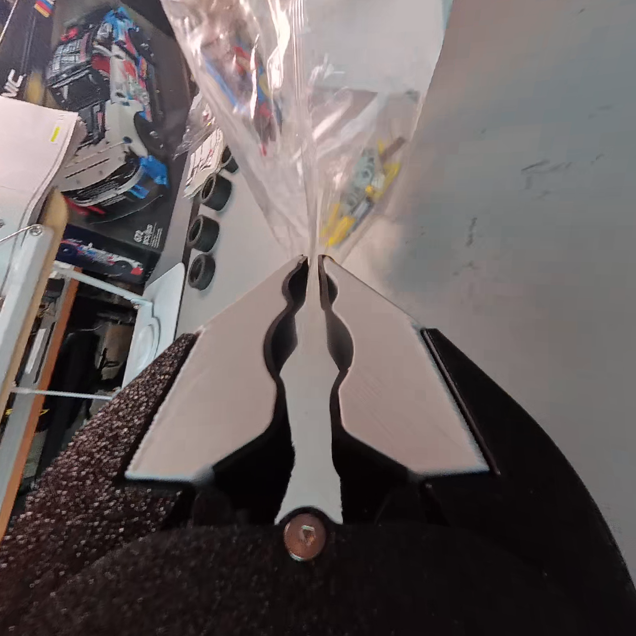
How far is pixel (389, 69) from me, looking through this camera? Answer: The camera is 13.2 cm from pixel (389, 69).
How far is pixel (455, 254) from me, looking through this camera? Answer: The camera is 20.0 cm from pixel (455, 254).
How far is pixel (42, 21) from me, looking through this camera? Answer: The camera is 50.1 cm from pixel (42, 21).
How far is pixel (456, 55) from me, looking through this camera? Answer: The camera is 23.1 cm from pixel (456, 55).
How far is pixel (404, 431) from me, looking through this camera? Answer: The camera is 7.2 cm from pixel (404, 431).
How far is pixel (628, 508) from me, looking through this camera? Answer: The camera is 12.7 cm from pixel (628, 508).
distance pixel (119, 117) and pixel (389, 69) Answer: About 58.7 cm, straight-line.
